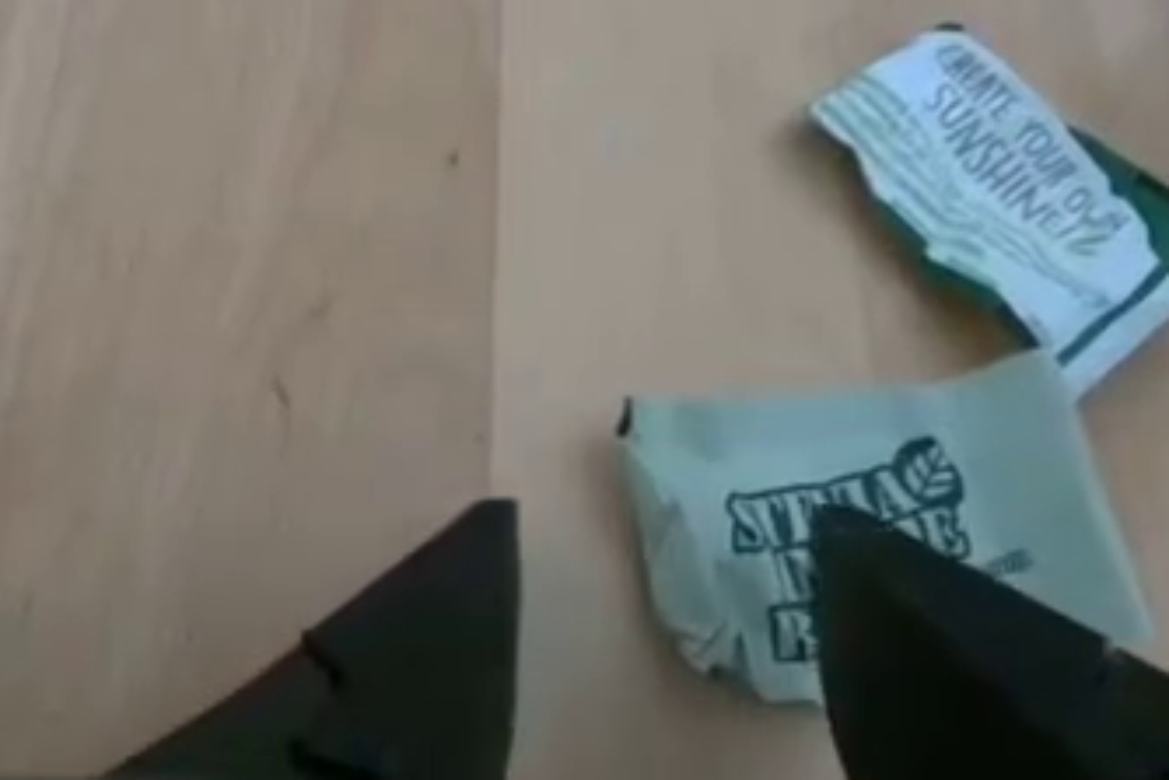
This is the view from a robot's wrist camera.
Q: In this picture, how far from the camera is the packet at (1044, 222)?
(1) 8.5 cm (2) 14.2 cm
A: (2)
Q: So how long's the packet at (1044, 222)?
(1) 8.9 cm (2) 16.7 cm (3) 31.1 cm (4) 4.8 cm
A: (4)
